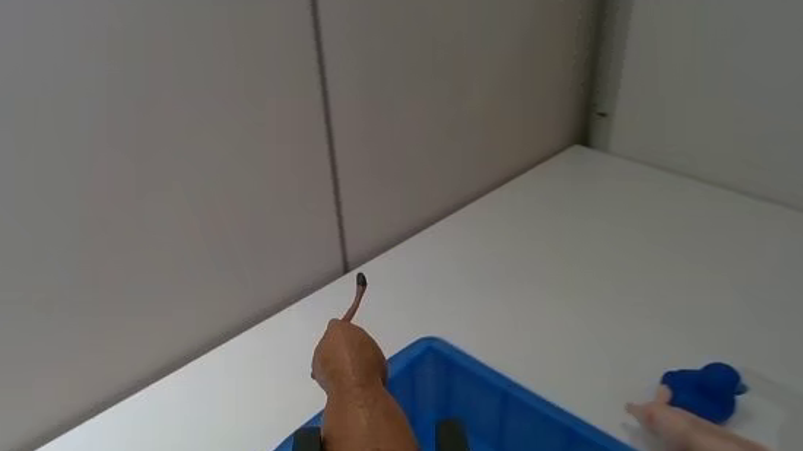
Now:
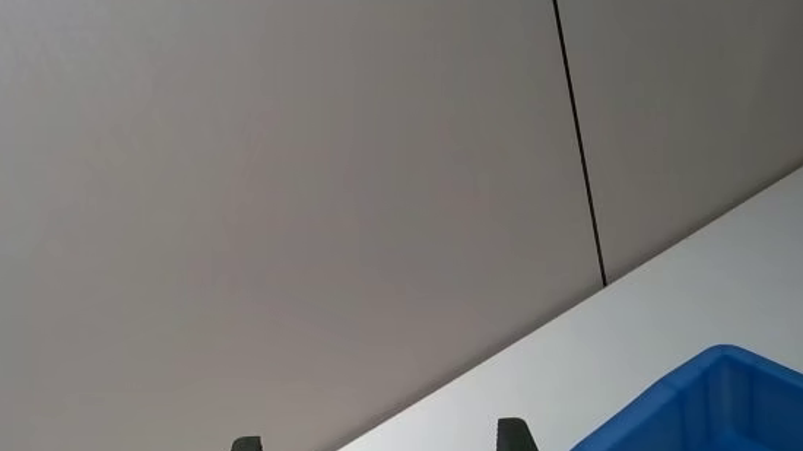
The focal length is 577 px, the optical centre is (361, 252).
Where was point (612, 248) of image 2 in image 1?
[355, 236]
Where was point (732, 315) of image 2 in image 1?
[447, 306]
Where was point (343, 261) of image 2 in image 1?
[58, 236]
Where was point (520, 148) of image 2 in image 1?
[269, 130]
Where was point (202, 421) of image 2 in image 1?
out of view
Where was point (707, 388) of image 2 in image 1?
[413, 377]
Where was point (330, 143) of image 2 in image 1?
[45, 98]
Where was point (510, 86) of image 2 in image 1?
[262, 66]
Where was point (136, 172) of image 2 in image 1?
out of view
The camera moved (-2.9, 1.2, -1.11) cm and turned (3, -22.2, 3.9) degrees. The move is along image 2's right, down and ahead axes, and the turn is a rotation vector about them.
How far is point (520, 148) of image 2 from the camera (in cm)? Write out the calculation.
In image 1: (269, 130)
Lens distortion: small
Without the rotation = (269, 130) rotated by (-3, 22.2, -3.9) degrees = (488, 159)
Parallax in x = 488 - 520 = -32 px
Pixels from centre = 488 - 361 = 127 px
Depth = (focal length · move right - pixels from centre · move ahead) / parallax = (577 · (-2.9) - 127 · (-1.11)) / (-32) = (-1673.3 - (-140.97)) / (-32) = -1532.33 / (-32) = 47.9 cm
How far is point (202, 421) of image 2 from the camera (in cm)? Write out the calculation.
In image 1: out of view, so can't triangulate
Depth ≈ 42.0 cm
